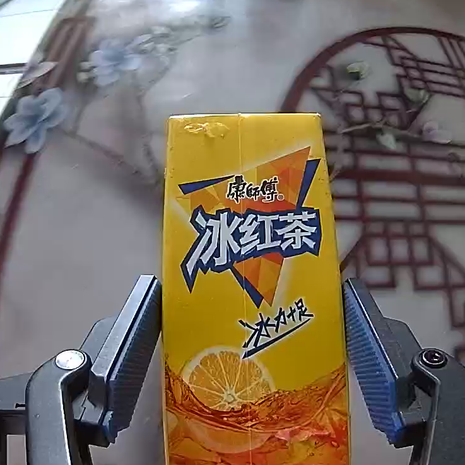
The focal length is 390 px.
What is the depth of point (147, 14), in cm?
36.4
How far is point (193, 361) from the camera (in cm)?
10.2
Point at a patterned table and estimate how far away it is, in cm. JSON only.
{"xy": [192, 18], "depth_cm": 36.5}
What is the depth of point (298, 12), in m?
0.39
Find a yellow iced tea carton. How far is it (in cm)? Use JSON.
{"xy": [252, 302], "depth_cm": 10.9}
